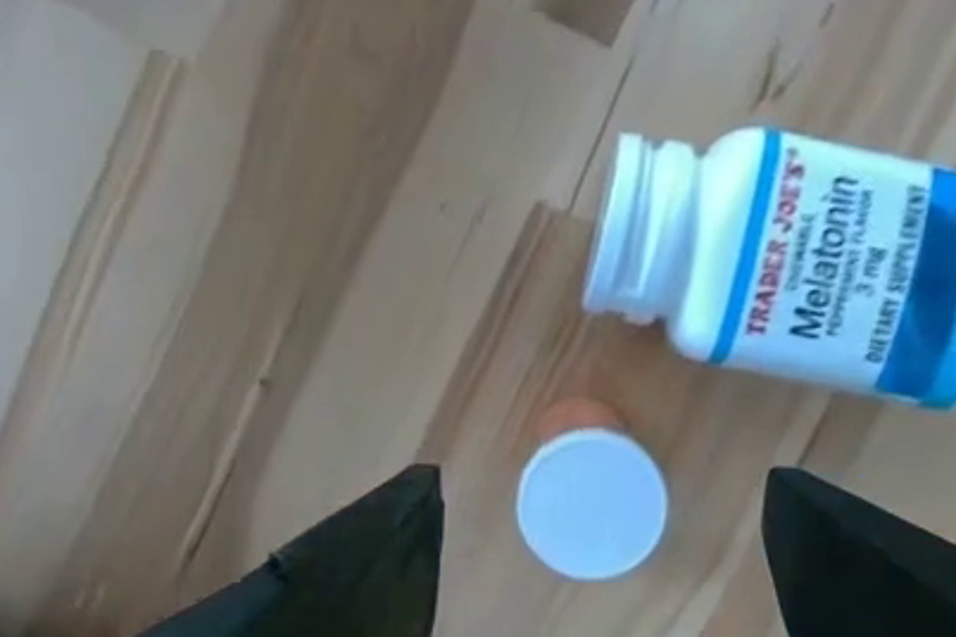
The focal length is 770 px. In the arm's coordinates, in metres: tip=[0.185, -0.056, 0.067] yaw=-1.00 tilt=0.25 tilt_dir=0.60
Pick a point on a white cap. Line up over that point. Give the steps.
White cap: pixel (595, 483)
Going straight down, the gripper lands at: (605, 452)
Error right in the picture ≈ -0.002 m
Error up in the picture ≈ -0.006 m
Picture right, in the arm's axes = (cos(yaw), sin(yaw)) = (cos(-1.00), sin(-1.00)) = (0.540, -0.841)
Picture up, in the arm's axes = (-sin(yaw), cos(yaw)) = (0.841, 0.540)
Move = error right * picture right + error up * picture up = -0.002 * (0.540, -0.841) + (-0.006) * (0.841, 0.540) = (-0.006, -0.002) m
New position = tip + move = (0.185, -0.056) + (-0.006, -0.002) = (0.179, -0.058) m
Length of the move = sqrt((-0.006)^2 + (-0.002)^2) = 0.006 m
Lined up before moving (within 0.02 m)? 0.006 < 0.02, so yes
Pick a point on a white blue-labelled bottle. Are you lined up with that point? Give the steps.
White blue-labelled bottle: pixel (816, 255)
Going straight down, the gripper lands at: (605, 452)
Error right in the picture ≈ 0.040 m
Error up in the picture ≈ 0.037 m
Picture right, in the arm's axes = (cos(yaw), sin(yaw)) = (cos(-1.00), sin(-1.00)) = (0.540, -0.841)
Picture up, in the arm's axes = (-sin(yaw), cos(yaw)) = (0.841, 0.540)
Move = error right * picture right + error up * picture up = 0.040 * (0.540, -0.841) + 0.037 * (0.841, 0.540) = (0.053, -0.014) m
New position = tip + move = (0.185, -0.056) + (0.053, -0.014) = (0.238, -0.070) m
Length of the move = sqrt(0.053^2 + (-0.014)^2) = 0.055 m
Lined up (within 0.02 m)? 0.055 >= 0.02, so no
